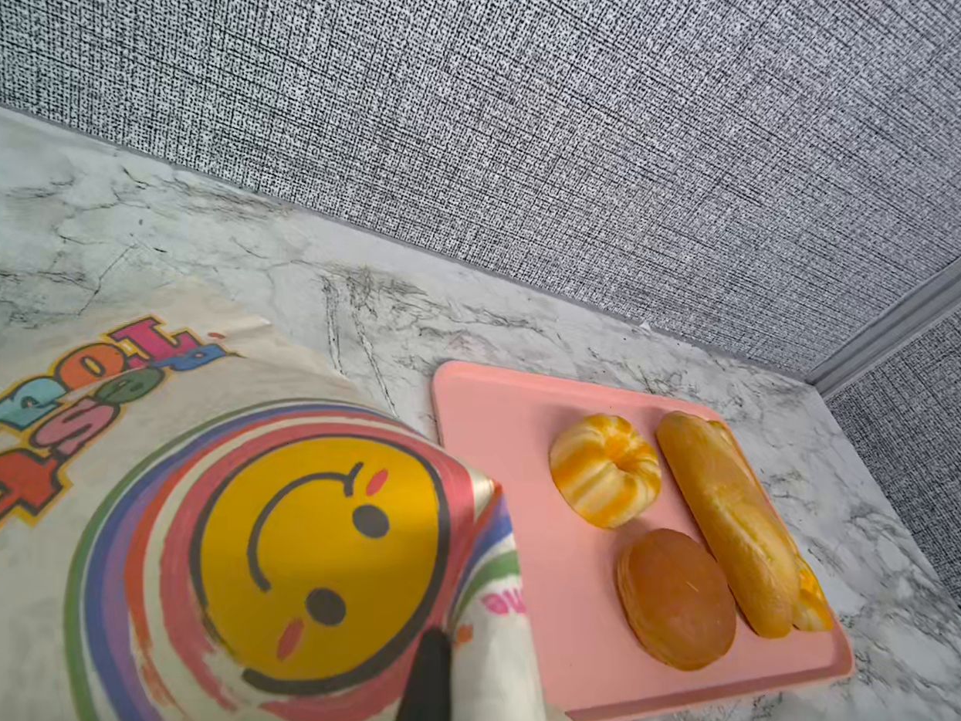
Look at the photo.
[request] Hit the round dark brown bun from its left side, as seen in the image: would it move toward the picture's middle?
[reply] No.
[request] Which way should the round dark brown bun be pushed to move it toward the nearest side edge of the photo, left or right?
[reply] Right.
